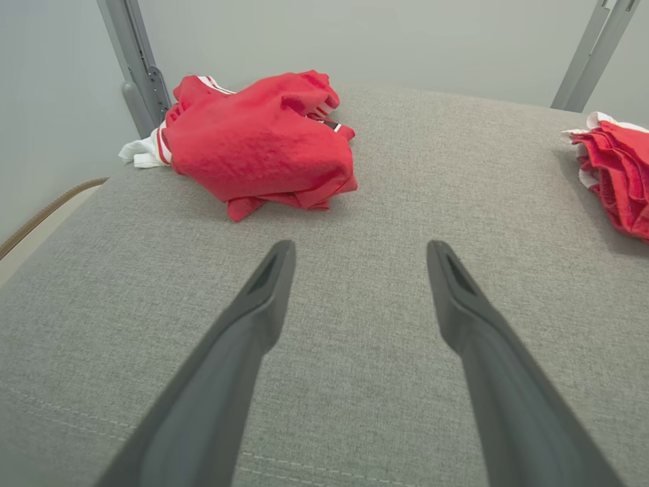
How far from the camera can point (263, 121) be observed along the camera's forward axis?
8.31 inches

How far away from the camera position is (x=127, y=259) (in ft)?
0.801

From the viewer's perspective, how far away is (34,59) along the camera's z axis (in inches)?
20.66

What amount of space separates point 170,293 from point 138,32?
83.2 centimetres

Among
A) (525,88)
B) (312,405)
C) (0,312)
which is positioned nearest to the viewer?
(312,405)

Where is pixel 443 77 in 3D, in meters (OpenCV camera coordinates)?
(0.267, -0.373, 0.704)

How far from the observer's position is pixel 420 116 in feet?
1.238

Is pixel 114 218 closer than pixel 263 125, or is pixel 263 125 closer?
pixel 263 125

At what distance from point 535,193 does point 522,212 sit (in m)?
0.034

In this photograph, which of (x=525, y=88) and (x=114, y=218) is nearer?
(x=114, y=218)

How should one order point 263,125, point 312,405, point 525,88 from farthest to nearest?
1. point 525,88
2. point 263,125
3. point 312,405

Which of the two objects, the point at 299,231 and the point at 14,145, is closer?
the point at 299,231

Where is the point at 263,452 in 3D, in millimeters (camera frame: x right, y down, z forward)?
(-32, 113, 182)

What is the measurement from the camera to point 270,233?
252 millimetres

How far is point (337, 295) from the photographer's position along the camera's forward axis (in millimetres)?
218

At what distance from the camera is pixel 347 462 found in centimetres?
17.6

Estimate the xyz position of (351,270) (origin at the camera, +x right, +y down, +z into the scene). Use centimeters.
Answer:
(1.9, 1.9, 22.8)

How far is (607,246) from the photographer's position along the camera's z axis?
23.5cm

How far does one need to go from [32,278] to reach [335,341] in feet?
0.739

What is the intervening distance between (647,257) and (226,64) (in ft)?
2.889

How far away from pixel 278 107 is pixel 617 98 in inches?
32.46

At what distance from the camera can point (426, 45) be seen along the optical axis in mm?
670

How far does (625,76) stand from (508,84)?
9.30 inches
